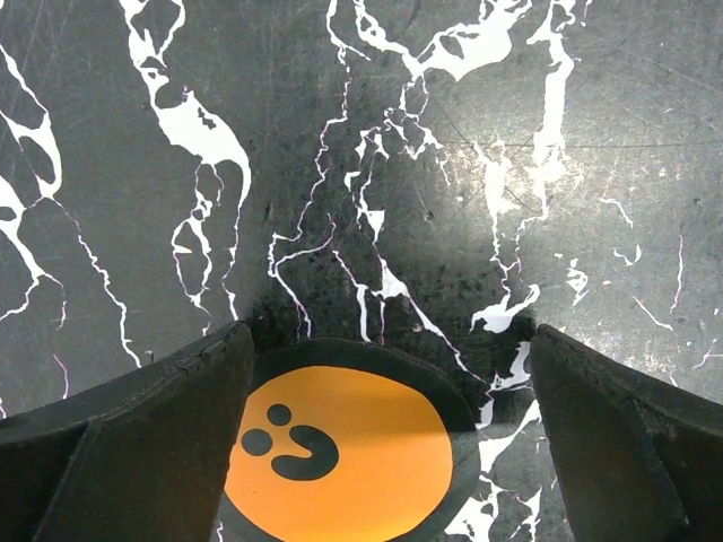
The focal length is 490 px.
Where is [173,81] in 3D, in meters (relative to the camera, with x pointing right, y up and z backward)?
(-0.052, 0.053, -0.141)

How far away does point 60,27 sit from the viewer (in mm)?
140

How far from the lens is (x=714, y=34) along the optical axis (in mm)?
128

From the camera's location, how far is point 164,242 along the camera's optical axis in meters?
0.150

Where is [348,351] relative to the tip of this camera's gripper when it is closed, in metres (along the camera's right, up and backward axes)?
(-0.013, -0.006, -0.003)

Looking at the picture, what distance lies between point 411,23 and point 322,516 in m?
0.156

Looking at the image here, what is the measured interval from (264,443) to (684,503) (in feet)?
0.405

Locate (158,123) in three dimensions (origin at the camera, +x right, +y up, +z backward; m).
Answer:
(-0.057, 0.042, -0.143)

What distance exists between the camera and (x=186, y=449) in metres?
0.106

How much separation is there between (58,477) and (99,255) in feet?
0.321

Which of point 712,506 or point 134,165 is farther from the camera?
point 134,165

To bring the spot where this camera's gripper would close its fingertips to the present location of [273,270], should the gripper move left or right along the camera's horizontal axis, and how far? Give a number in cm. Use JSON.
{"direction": "left", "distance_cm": 3.5}

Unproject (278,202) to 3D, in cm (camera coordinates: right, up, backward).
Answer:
(-2.4, 2.0, -14.5)

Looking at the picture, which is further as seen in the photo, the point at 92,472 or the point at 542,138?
the point at 542,138

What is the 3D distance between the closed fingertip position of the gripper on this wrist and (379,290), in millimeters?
14

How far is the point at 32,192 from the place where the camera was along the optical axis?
0.149 metres

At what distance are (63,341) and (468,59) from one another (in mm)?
148

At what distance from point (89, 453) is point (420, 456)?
108 millimetres

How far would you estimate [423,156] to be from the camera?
0.140 meters

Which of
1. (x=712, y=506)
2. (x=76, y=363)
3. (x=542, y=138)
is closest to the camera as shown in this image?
(x=712, y=506)

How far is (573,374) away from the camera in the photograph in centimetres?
11.0

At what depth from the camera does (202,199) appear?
14.6cm

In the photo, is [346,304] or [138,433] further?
[346,304]

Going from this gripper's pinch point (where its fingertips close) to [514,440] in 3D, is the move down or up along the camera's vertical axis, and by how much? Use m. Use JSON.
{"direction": "down", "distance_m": 0.036}

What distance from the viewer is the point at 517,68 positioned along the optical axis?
0.439 feet

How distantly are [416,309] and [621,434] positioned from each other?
0.072 metres

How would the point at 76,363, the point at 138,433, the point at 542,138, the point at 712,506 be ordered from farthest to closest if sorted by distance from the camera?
the point at 76,363 → the point at 542,138 → the point at 138,433 → the point at 712,506
